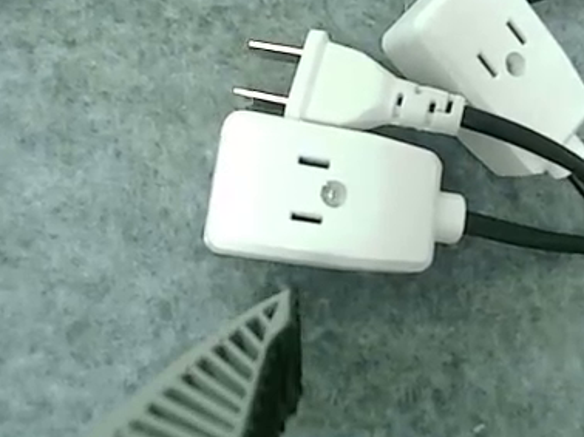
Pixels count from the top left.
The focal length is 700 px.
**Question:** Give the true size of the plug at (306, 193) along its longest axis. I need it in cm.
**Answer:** It comes to about 5.7 centimeters.

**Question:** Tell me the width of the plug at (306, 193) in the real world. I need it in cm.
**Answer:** Maybe 3.0 centimeters.

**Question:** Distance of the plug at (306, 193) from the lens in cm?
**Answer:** 14.8 centimeters, roughly.

